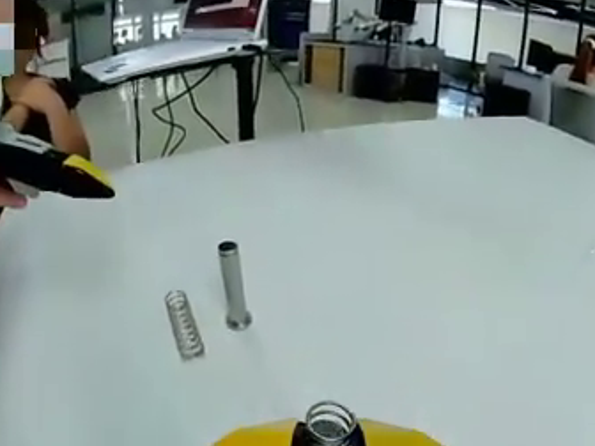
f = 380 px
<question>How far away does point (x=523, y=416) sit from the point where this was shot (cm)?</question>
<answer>Somewhere near 15.7 centimeters.</answer>
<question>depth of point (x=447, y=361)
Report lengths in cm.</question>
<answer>Estimated at 19.9 centimeters.</answer>
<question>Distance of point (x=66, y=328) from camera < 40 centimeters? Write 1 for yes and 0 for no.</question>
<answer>1</answer>
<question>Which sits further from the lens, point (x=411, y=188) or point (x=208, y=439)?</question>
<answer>It would be point (x=411, y=188).</answer>
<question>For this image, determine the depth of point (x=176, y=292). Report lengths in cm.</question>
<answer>It's about 25.5 centimeters away.</answer>
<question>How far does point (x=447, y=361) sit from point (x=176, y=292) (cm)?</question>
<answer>Roughly 18.7 centimeters.</answer>
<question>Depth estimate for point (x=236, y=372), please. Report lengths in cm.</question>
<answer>I'd say 19.5 centimeters.</answer>
